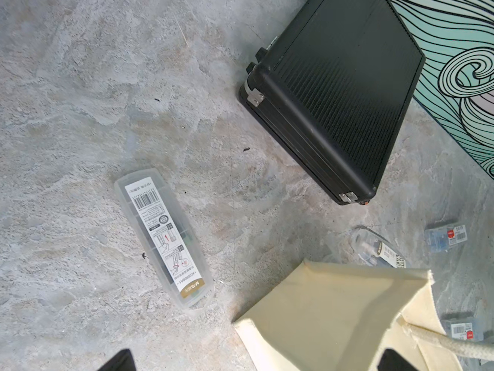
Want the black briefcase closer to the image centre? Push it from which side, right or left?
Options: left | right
right
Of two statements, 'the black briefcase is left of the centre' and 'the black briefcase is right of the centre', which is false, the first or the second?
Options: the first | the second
the first
